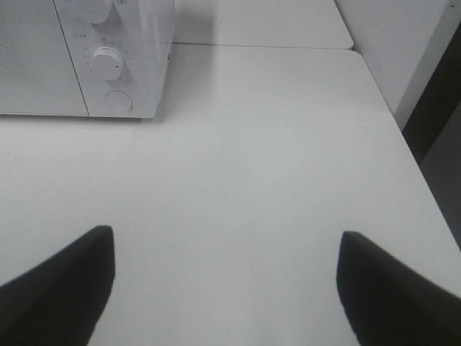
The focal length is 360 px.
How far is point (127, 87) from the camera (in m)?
0.478
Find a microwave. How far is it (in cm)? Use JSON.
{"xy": [79, 58], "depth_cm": 44.7}
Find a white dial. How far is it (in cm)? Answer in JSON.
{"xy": [108, 63], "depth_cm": 43.5}
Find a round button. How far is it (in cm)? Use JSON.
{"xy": [119, 101], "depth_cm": 49.3}
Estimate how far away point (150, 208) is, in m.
0.425
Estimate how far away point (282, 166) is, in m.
0.479
